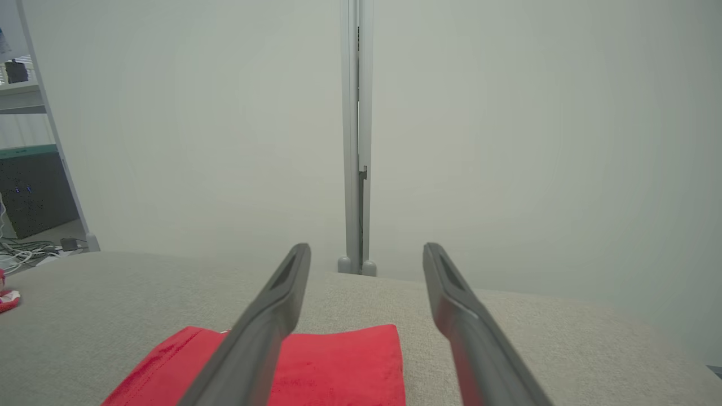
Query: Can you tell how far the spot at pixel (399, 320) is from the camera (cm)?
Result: 34.1 centimetres
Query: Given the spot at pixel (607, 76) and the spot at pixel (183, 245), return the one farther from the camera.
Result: the spot at pixel (183, 245)
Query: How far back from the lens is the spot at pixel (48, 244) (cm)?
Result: 136.0 centimetres
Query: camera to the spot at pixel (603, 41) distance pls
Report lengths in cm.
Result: 50.0 centimetres
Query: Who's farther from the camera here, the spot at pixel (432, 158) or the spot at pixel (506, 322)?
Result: the spot at pixel (432, 158)
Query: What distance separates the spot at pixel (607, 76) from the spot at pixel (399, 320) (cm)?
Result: 61.7 centimetres
